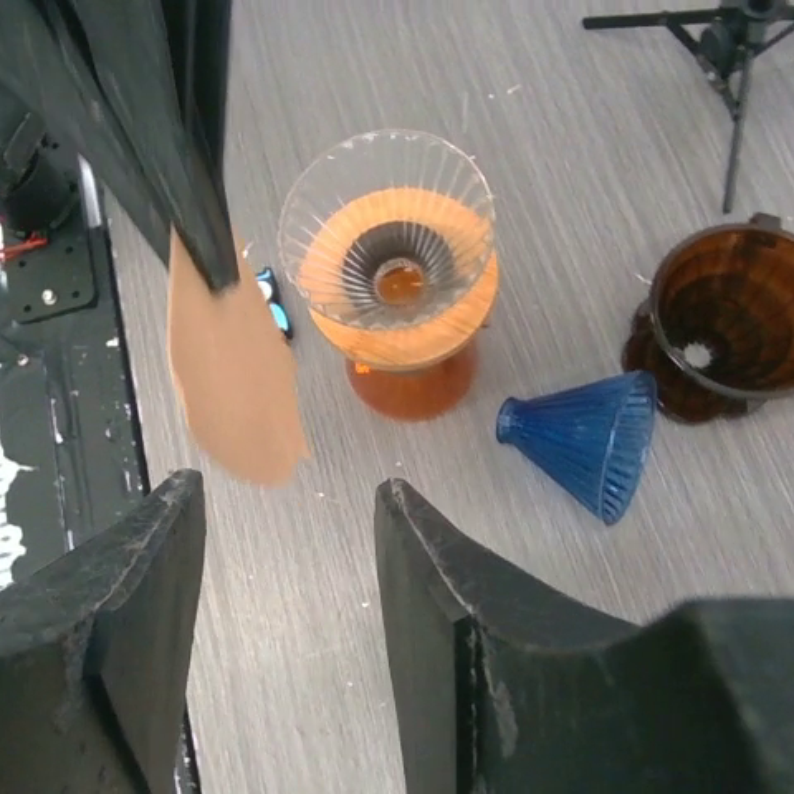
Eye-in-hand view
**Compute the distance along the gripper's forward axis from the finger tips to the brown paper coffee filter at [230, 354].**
1.7 inches

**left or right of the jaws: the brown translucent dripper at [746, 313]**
Right

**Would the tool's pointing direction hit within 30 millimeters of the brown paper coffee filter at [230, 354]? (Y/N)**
Y

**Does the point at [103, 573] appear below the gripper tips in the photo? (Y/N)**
Y

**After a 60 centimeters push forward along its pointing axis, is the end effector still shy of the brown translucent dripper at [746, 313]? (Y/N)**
N

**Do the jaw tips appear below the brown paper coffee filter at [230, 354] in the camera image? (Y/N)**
Y

